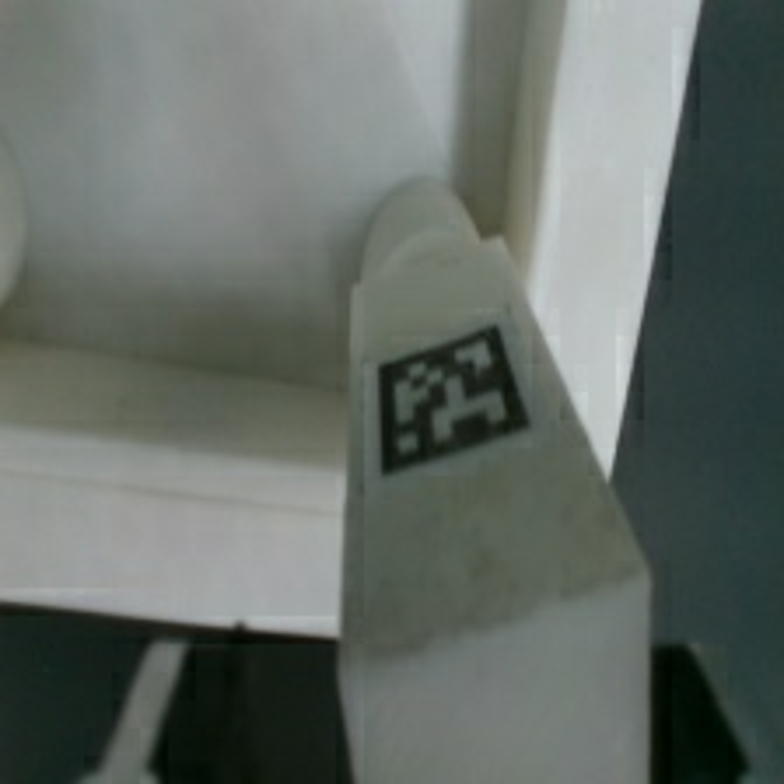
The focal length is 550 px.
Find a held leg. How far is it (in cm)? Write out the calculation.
Position in the image: (467, 439)
Opposite edges: (351, 484), (603, 484)
Size in the image = 603 - 351 = 252 px
Physical size: about 3.3 cm
Distance = focal length * physical size / size in the image = 550 * 3.3 / 252 = 7.2 cm
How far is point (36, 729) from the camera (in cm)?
17.7
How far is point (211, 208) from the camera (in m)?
0.14
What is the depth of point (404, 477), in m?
0.07
